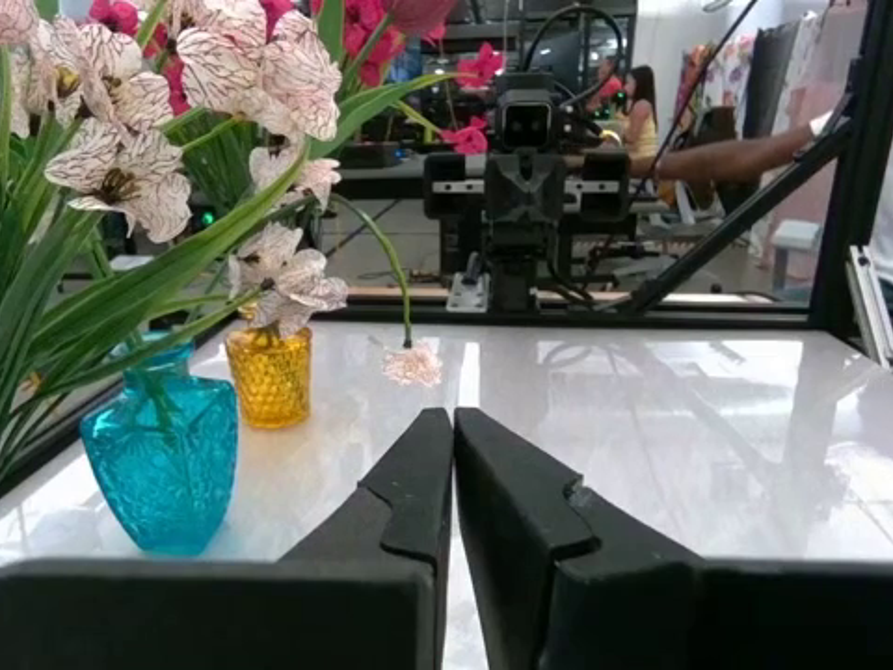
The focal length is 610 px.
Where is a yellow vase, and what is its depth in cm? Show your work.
Position in the image: (268, 360)
Endpoints: (233, 377), (309, 377)
Size in pixels = 309 − 233 = 76 px
Physical size ≈ 6.6 cm
Depth = focal length × physical size / size in pixels = 610 × 6.6 / 76 = 53.0 cm
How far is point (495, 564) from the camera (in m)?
0.083
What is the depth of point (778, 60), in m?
3.291
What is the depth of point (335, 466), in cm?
44.6
